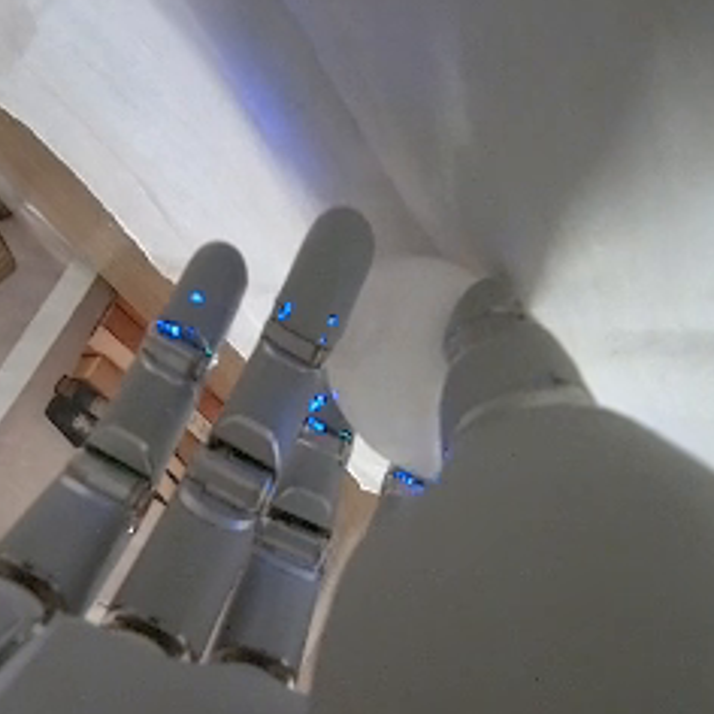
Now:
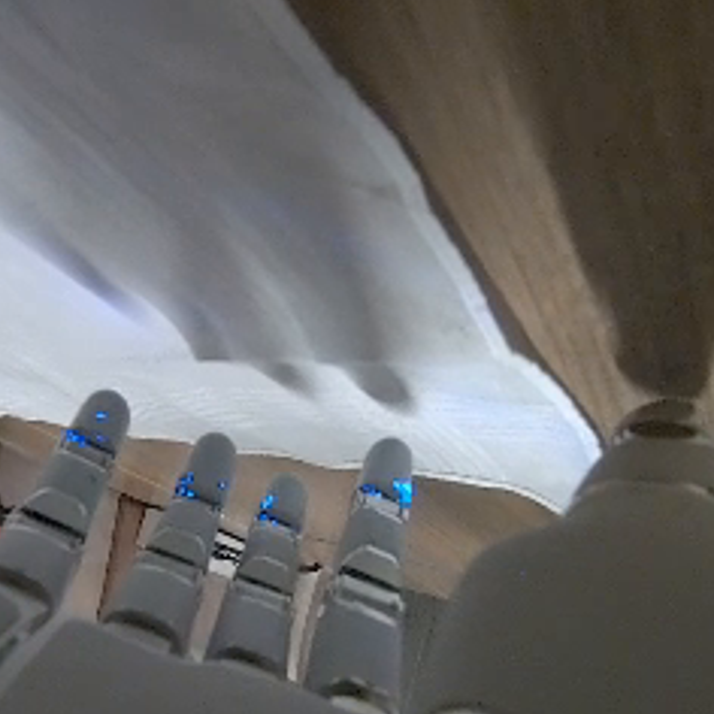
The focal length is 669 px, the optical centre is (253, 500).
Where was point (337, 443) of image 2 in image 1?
out of view
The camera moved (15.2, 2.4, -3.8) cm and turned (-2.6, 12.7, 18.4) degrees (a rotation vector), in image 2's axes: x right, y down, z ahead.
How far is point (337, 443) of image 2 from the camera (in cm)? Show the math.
Match in image 1: out of view, so can't triangulate
Depth: about 25.5 cm
